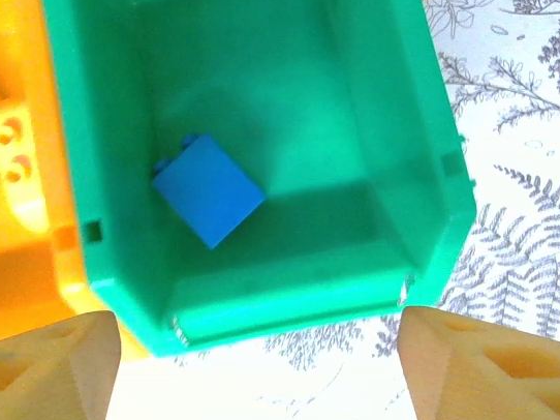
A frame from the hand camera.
Robot, how far are your fingertips from the blue brick seen at 208,189?
=> The blue brick seen at 208,189 lies roughly 3.3 inches from the fingertips.
Please report the distance between the fingertips and the green bin seen at 392,83.
=> From the end effector fingertips to the green bin seen at 392,83 it is 3.8 inches.
